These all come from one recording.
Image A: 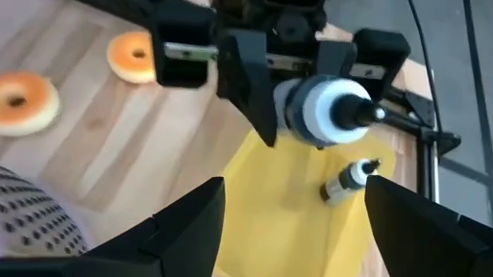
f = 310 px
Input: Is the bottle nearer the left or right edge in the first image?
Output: right
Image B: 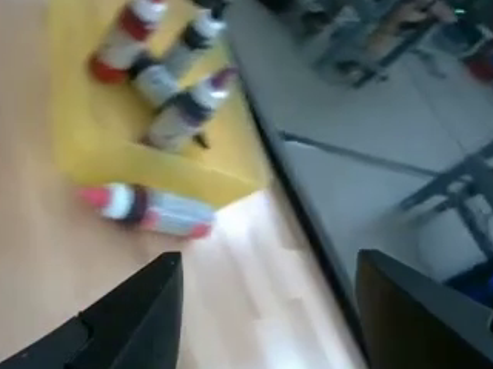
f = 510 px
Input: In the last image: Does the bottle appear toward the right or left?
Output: left
